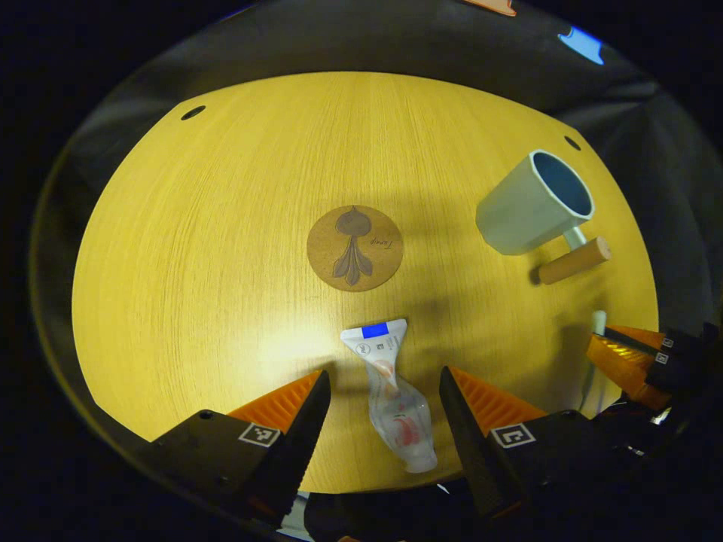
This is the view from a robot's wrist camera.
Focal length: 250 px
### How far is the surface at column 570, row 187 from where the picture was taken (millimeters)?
The depth is 135 mm.

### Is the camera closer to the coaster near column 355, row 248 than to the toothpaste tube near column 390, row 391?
No

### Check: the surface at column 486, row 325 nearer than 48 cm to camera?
Yes

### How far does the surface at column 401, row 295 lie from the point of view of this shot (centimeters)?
About 20.1 cm from the camera.

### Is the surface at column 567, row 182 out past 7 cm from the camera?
Yes

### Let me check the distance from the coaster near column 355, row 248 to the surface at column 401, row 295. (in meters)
Roughly 0.062 m.

